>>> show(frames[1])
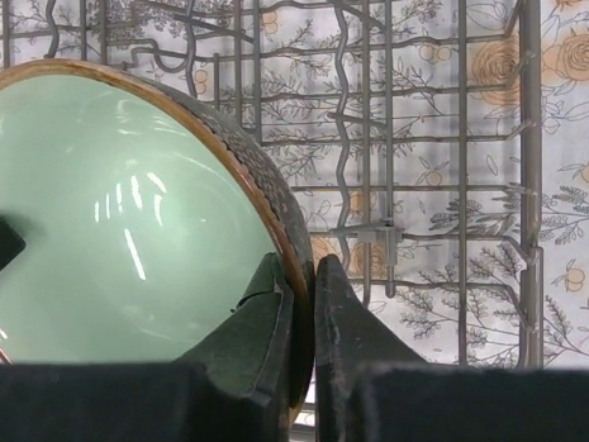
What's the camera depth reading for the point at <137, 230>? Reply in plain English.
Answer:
Its depth is about 7.2 in.
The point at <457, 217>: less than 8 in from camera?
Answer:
No.
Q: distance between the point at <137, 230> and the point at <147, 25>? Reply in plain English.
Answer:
Somewhere around 9.6 in.
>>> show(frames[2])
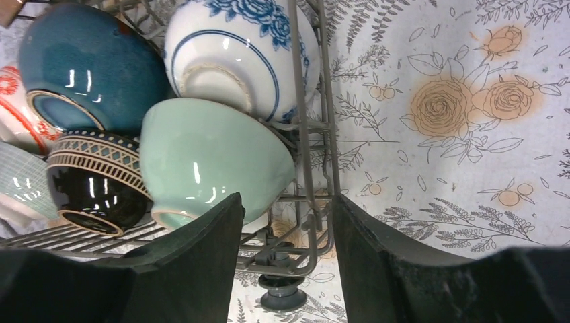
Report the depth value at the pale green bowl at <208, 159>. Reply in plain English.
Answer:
Estimated at 7.0 in.
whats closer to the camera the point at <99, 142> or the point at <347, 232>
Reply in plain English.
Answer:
The point at <347, 232>, by the look of it.
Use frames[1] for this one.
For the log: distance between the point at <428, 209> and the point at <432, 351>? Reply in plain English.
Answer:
Straight line: 3.5 in.
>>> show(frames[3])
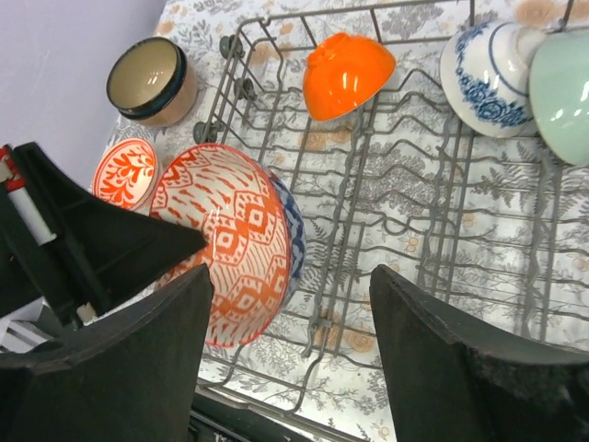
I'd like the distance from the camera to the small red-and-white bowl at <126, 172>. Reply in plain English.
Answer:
Maybe 23.5 in.
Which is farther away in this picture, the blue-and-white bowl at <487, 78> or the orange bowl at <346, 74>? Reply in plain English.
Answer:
Looks like the orange bowl.
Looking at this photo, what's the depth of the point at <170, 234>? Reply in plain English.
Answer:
10.2 in.
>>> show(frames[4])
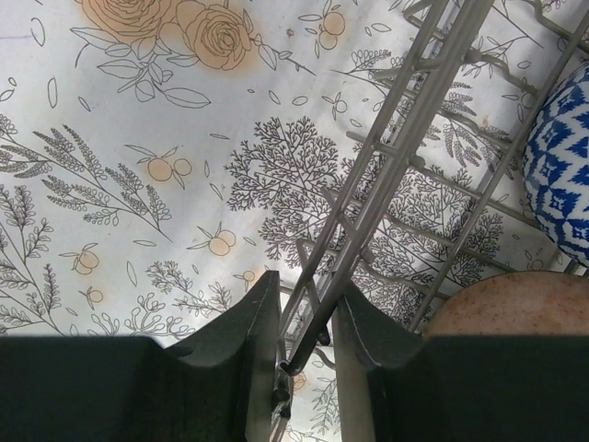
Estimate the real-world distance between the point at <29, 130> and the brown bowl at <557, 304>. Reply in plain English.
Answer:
roughly 9.8 in
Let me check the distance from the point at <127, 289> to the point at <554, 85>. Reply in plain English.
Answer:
Approximately 9.6 in.
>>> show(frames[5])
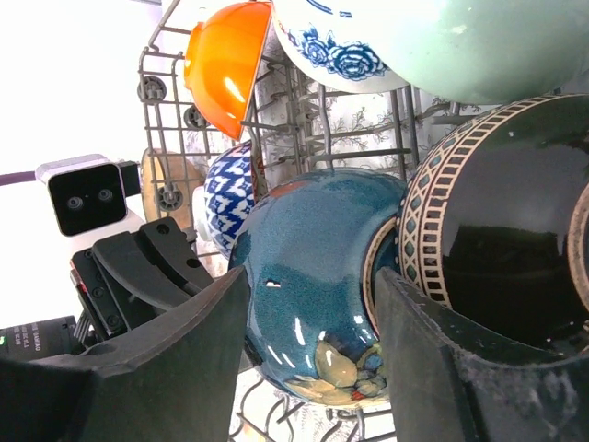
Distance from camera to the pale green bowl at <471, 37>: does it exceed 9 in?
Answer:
No.
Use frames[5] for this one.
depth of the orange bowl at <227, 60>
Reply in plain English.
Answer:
It's 12.0 in away.
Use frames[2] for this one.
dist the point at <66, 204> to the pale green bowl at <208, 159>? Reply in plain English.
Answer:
5.7 in
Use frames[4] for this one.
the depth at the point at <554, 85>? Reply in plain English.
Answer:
The point at <554, 85> sits about 7.6 in away.
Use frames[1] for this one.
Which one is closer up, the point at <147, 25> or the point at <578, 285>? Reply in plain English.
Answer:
The point at <578, 285> is the nearer one.
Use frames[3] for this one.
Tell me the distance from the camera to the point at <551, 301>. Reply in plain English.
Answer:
Its depth is about 14.4 in.
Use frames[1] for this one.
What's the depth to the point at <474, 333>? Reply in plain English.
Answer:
The camera is 13.2 in from the point at <474, 333>.
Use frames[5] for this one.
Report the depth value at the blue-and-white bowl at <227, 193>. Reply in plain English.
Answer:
The camera is 11.9 in from the blue-and-white bowl at <227, 193>.
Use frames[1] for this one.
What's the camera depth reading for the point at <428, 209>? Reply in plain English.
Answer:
That's 13.2 in.
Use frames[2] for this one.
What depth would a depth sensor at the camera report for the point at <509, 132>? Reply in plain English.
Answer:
About 7.7 in from the camera.
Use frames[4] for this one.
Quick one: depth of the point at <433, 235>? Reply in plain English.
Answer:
Approximately 8.4 in.
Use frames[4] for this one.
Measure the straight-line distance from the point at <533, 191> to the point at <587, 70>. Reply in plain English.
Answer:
2.1 in or so.
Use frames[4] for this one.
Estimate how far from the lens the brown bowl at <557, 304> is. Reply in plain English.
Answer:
Around 6.5 in.
